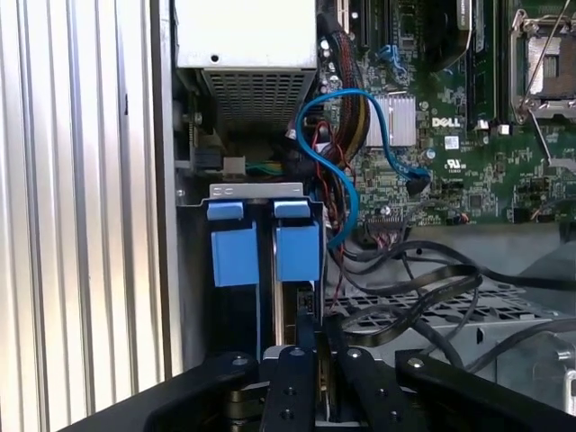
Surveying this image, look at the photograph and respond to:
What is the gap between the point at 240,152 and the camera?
0.295 m

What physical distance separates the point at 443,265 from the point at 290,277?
21.7 centimetres

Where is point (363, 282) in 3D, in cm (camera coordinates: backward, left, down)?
(-32.2, -6.8, 5.5)

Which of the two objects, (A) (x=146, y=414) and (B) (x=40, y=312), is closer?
(A) (x=146, y=414)

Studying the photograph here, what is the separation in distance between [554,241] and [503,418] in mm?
339

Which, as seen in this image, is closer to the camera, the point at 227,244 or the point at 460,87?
the point at 227,244

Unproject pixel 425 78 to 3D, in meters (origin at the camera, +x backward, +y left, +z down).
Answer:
(-0.311, -0.121, -0.125)

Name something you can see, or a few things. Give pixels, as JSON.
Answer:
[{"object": "black disk wire connector", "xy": [306, 300]}, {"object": "blue data cable", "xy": [346, 180]}]

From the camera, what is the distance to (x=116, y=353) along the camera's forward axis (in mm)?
308

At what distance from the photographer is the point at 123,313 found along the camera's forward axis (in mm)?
308

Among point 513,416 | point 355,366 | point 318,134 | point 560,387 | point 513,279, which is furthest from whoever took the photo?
point 513,279

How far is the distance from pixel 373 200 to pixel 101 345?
26.8 cm

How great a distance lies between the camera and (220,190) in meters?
0.166

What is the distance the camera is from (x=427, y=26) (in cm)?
28.5

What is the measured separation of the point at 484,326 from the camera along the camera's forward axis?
242 mm

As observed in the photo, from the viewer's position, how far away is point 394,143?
0.306 m

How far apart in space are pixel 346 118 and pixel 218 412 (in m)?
0.203

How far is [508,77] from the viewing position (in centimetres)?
31.1
